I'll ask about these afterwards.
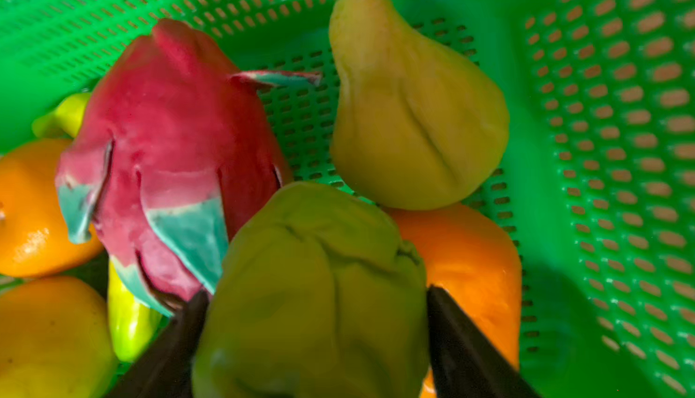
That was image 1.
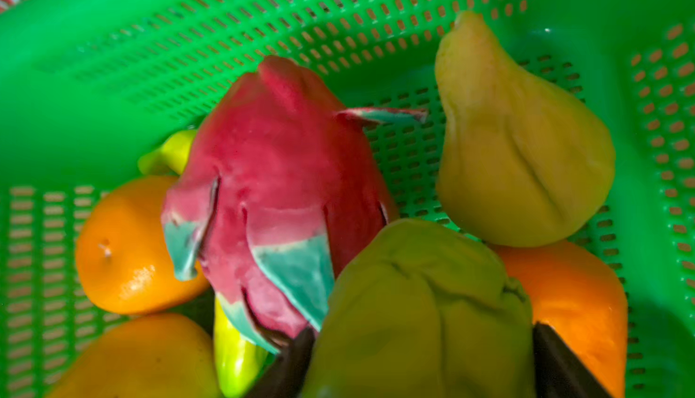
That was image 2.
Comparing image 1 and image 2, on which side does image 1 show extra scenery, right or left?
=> right
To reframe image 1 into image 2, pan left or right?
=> left
